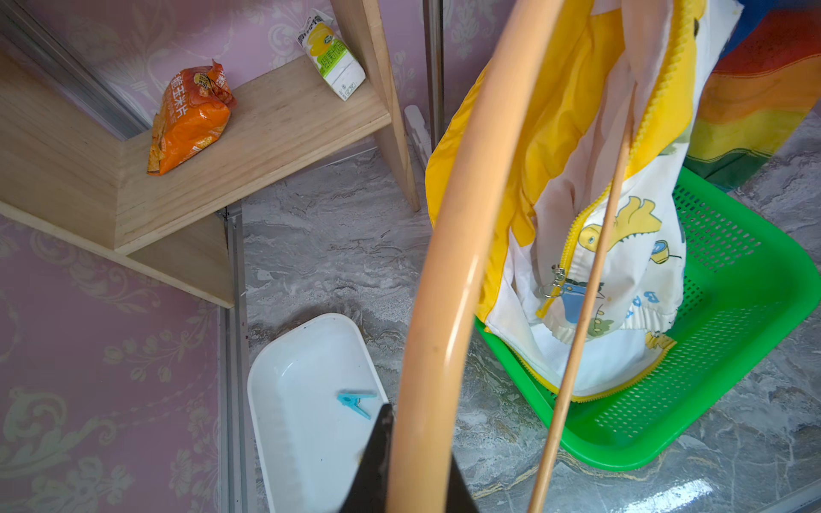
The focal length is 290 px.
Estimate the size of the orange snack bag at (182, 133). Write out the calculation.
Actual size ≈ 16.4 cm
Edge pixels: (163, 174), (217, 63)
Apparent size = √((217 − 163)² + (174 − 63)²) = 123 px
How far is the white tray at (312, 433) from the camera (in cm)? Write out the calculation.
Actual size ≈ 17.0 cm
Edge pixels: (253, 425), (384, 403)
Apparent size = √((384 − 253)² + (425 − 403)²) = 133 px
Depth = focal length × actual size / apparent size = 290 × 17.0 / 133 = 37.1 cm
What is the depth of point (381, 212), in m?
0.567
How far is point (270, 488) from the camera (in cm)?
33.2
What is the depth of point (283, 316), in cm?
49.6
